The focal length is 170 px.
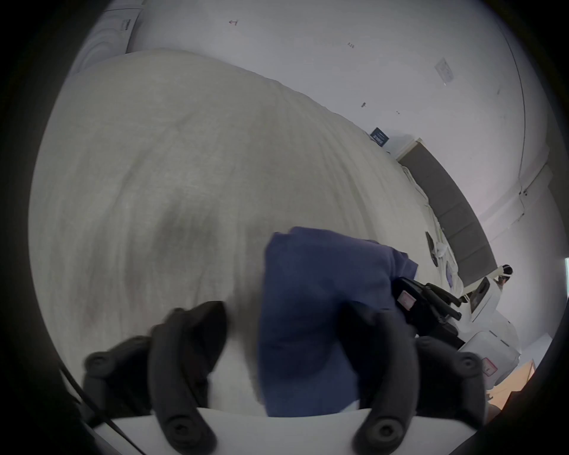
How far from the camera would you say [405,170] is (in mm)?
998

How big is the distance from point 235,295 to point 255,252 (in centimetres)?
4.0

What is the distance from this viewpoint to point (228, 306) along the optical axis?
10.8cm

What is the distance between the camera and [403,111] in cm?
86.4

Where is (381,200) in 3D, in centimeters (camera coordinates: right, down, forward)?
(24.9, -7.2, 38.4)

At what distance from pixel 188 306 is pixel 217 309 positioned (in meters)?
0.022

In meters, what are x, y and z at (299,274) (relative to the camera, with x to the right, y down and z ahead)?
(0.011, 0.035, 0.125)

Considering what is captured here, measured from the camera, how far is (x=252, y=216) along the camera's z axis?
0.510 ft

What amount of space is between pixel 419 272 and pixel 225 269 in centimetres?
44.9

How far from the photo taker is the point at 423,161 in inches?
37.38

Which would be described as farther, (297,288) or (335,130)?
(335,130)

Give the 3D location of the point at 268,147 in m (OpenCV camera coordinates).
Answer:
(-0.023, -0.119, 0.228)

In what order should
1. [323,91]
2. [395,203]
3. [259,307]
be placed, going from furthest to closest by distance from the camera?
[323,91] → [395,203] → [259,307]

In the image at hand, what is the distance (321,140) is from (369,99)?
0.959m

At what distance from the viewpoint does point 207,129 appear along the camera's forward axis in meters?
0.182

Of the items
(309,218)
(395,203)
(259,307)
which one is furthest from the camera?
(395,203)

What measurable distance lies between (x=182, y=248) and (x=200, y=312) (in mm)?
54

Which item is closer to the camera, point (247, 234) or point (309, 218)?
point (247, 234)

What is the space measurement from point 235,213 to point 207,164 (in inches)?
2.55

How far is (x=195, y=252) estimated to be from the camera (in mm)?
113

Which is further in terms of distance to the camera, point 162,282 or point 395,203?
point 395,203

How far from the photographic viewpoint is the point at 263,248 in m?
0.146

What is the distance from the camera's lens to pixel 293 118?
13.83 inches
